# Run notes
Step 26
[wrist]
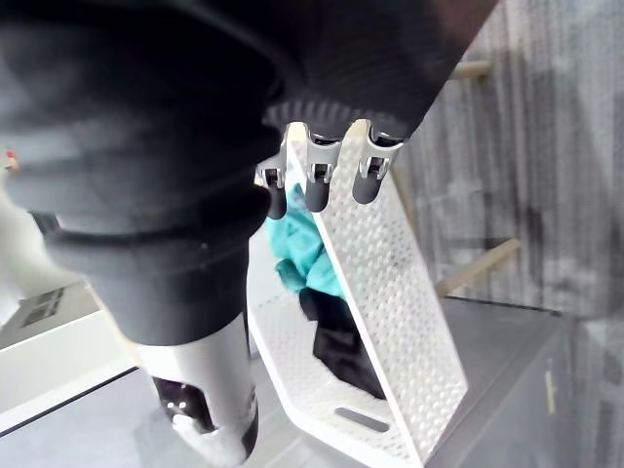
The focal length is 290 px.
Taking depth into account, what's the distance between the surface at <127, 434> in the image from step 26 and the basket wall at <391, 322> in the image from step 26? Just about 690mm.
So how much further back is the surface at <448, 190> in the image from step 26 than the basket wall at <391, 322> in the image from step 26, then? Looks like 394mm.
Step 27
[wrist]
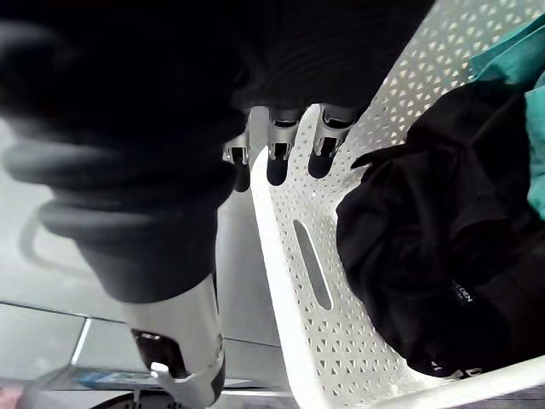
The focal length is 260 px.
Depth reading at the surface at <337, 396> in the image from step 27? Depth: 194mm.
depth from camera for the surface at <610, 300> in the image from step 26 I'd estimate 531mm.
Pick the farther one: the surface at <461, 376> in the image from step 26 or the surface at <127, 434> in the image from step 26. The surface at <127, 434> in the image from step 26 is further.
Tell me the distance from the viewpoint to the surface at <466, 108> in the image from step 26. About 608mm from the camera.
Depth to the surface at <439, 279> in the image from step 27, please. I'd say 227mm.
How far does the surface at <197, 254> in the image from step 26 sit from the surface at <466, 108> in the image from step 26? About 721mm, straight-line.
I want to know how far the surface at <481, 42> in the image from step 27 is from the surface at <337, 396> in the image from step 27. Best guess: 312mm.
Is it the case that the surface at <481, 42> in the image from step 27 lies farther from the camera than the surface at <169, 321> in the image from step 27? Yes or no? yes
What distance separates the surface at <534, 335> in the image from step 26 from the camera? Looks like 553mm.
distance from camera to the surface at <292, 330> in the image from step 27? It's roughly 217mm from the lens.
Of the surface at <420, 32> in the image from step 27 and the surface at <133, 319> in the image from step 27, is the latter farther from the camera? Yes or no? no
